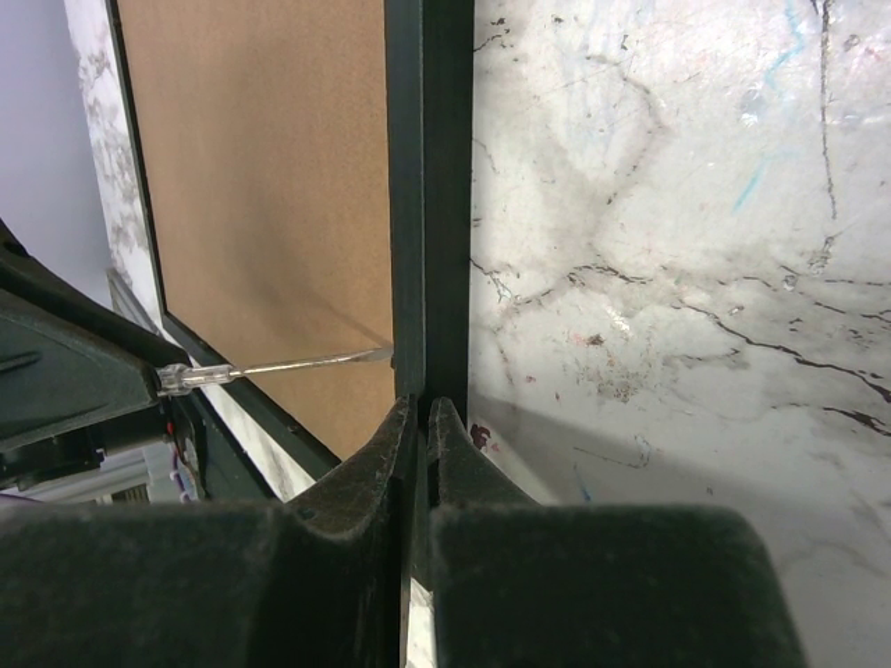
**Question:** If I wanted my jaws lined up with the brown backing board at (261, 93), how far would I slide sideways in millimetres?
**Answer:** left 64 mm

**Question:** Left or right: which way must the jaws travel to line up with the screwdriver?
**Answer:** left

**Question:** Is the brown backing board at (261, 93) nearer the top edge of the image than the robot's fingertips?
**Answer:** yes

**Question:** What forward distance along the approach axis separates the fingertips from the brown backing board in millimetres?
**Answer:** 119 mm

